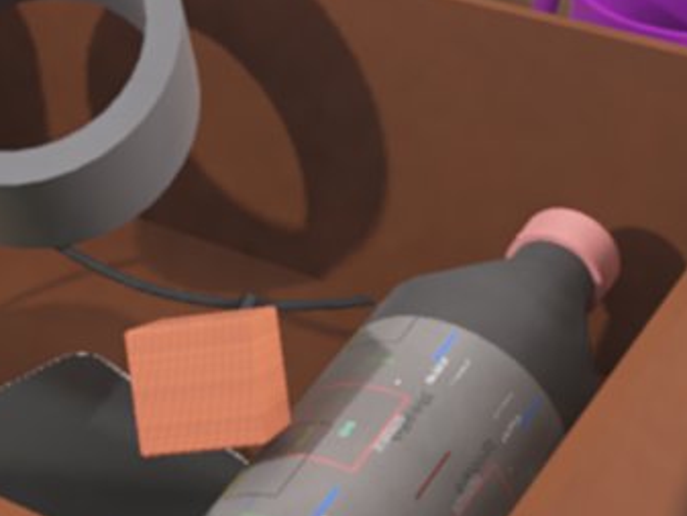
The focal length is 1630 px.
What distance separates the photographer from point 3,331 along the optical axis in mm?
546

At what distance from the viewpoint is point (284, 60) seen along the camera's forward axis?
54.1 centimetres

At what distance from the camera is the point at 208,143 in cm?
57.5

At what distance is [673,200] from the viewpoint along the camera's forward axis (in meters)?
0.495
